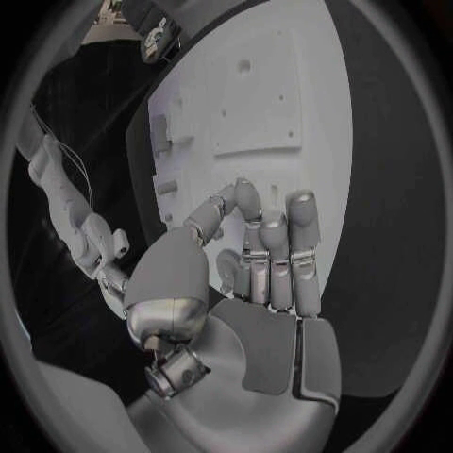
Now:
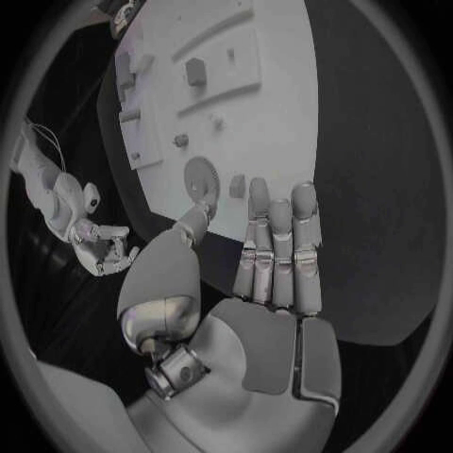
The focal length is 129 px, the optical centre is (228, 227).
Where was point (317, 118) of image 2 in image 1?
[333, 258]
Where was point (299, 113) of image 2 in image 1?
[321, 252]
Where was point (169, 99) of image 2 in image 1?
[208, 189]
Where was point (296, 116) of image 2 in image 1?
[318, 253]
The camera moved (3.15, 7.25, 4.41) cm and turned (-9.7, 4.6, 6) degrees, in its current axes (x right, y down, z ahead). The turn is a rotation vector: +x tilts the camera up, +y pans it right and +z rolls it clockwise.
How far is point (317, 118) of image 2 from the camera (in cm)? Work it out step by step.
Same point in image 1: (333, 258)
Lens distortion: too large to triangulate
Depth by eye ≈ 8.2 cm
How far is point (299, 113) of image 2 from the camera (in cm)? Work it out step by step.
Same point in image 1: (321, 252)
Lens distortion: too large to triangulate
Depth by eye ≈ 8.8 cm
